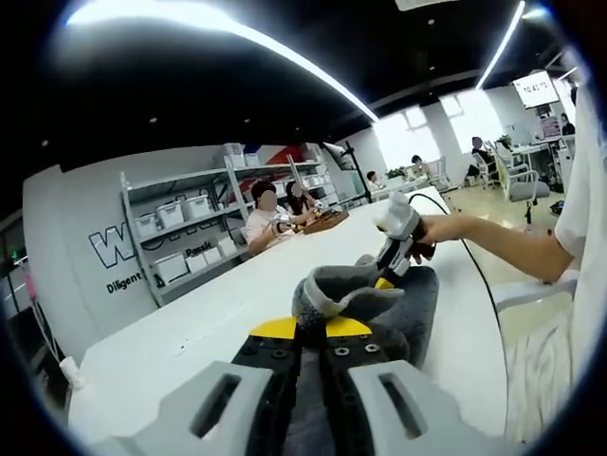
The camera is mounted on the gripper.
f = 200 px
What's the camera's distance to the spot at (229, 161)? -> 2.61 meters
Could you check if the grey towel at (333, 291) is closer to the camera than 0.091 meters? Write 1 for yes and 0 for no. -> 0
Please tell me whether the spot at (463, 287) or the spot at (368, 83) is farther from the camera. -> the spot at (368, 83)
What is the distance between the camera and the spot at (279, 392)? -> 0.05 meters
So how far away from us is the spot at (193, 182) in this picture? -> 2.46 meters
is the spot at (435, 96) closer than 9 meters to the camera
Write 1 for yes and 0 for no. -> 1
Can you tell how far the spot at (337, 117) is from the camera? -> 4.68 meters
